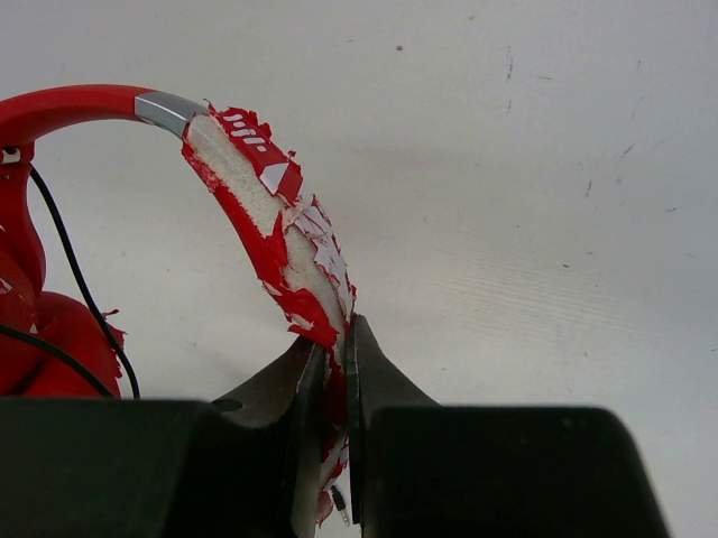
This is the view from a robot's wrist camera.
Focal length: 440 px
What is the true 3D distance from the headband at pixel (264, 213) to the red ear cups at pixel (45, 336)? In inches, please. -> about 4.3 in
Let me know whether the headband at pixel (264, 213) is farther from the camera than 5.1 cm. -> yes
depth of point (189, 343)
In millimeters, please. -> about 459 mm
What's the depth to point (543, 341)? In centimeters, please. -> about 36.5 cm
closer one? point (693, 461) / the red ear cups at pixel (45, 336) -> the red ear cups at pixel (45, 336)
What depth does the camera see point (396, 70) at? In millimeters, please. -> about 438 mm
